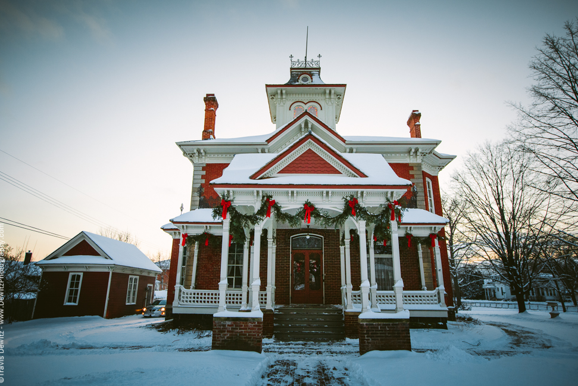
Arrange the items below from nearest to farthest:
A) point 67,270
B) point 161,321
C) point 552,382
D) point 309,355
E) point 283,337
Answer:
point 552,382 → point 309,355 → point 283,337 → point 161,321 → point 67,270

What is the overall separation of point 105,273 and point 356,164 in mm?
17930

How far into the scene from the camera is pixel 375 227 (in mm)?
9978

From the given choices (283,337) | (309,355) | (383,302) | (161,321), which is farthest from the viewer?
(161,321)

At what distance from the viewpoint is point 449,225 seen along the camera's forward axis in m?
28.4

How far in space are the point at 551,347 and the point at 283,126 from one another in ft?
46.5

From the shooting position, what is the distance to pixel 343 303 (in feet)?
37.1

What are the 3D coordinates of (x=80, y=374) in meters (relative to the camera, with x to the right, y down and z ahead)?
(-3.74, 3.26, 5.39)

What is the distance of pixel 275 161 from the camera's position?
9.96 meters

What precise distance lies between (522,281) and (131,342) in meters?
23.3

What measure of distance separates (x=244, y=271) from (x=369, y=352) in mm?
4926

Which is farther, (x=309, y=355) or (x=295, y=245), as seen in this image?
(x=295, y=245)

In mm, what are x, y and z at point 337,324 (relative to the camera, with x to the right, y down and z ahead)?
(1715, 4628, 10533)

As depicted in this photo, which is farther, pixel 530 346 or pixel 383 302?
pixel 383 302

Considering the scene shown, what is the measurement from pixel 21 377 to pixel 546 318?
75.8 feet

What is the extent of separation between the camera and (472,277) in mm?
47716

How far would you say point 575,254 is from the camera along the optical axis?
49.5 ft

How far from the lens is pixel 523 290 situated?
20167 mm

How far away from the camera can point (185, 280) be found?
46.2 ft

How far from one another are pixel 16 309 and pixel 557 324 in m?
29.2

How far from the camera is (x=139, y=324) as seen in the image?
1556 centimetres

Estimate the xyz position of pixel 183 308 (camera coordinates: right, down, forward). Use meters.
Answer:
(-4.49, 4.90, 12.79)

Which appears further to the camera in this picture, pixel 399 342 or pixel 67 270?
pixel 67 270
